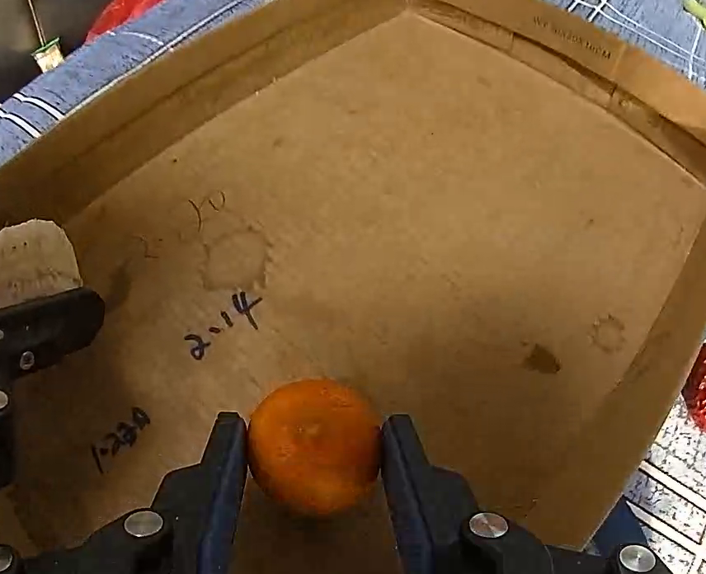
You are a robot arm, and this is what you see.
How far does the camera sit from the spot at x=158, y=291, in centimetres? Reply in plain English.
Seen from the camera, the spot at x=158, y=291 lies at a depth of 16.1 centimetres.

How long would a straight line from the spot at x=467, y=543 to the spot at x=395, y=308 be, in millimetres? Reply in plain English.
The real-world distance between the spot at x=467, y=543 and the spot at x=395, y=308 is approximately 91 millimetres.

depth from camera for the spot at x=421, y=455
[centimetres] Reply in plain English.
The spot at x=421, y=455 sits 10.2 centimetres from the camera.

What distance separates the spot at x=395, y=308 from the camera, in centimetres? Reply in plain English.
The camera is separated from the spot at x=395, y=308 by 15.8 centimetres.

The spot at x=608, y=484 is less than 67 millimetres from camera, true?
Nope

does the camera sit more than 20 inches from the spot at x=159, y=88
Nope

